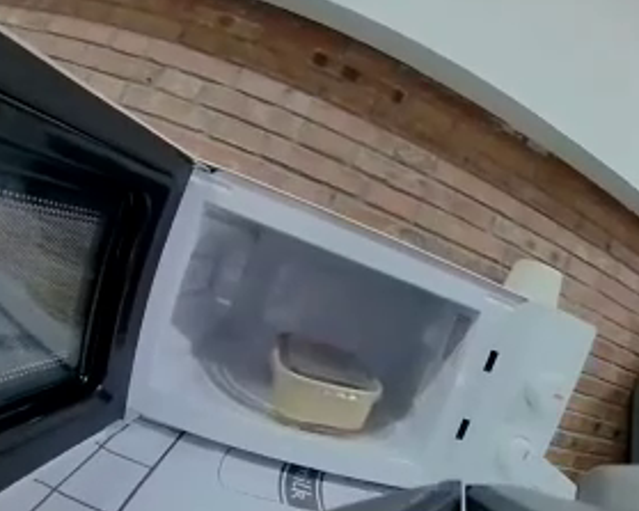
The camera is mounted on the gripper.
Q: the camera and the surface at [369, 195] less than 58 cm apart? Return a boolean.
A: false
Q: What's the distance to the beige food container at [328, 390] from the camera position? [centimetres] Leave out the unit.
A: 32.7
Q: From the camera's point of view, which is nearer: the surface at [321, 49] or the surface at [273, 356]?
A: surface at [273, 356]
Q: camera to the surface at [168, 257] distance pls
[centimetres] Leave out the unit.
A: 31.4
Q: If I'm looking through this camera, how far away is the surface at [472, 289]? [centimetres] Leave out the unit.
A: 30.6
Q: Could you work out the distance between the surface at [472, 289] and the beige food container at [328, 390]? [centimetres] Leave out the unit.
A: 17.3
